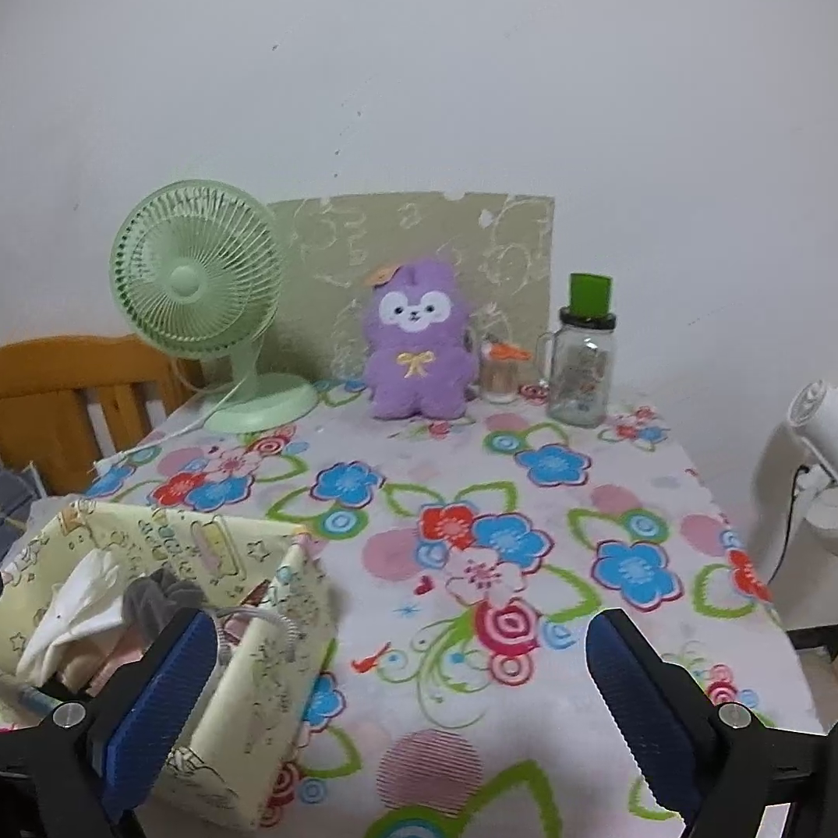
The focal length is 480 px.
Query: The purple plush stays put; if you carried the green fan there, would you move it right or left across the image?
Result: right
Query: Does the purple plush span less than 0.28 m in width? Answer yes or no.
Result: Yes.
